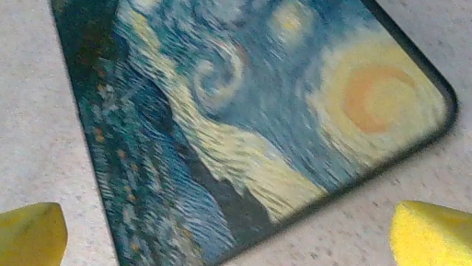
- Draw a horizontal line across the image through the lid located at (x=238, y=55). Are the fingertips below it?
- Yes
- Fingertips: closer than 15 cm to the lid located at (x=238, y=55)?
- Yes
